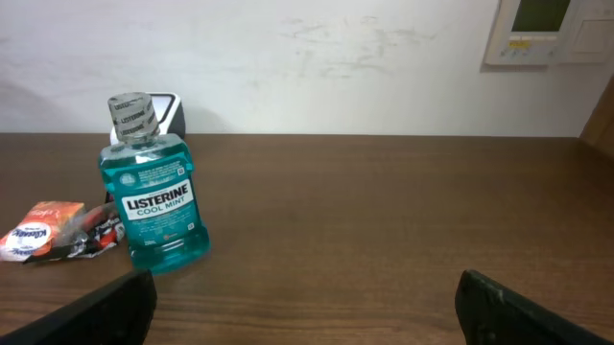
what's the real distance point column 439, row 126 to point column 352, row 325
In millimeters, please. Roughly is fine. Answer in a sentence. The straight-line distance between point column 439, row 126 and point column 352, row 325 is 500 millimetres.
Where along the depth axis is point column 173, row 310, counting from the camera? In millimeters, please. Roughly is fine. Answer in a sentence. From the viewpoint of this photo, point column 173, row 310 is 277 millimetres away.
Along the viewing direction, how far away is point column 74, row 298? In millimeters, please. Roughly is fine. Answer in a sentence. The distance from the camera to point column 74, row 298 is 286 millimetres.
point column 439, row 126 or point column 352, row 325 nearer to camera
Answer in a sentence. Out of point column 439, row 126 and point column 352, row 325, closest to the camera is point column 352, row 325.
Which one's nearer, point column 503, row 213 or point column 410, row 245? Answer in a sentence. Checking point column 503, row 213 against point column 410, row 245, the one with less depth is point column 410, row 245.
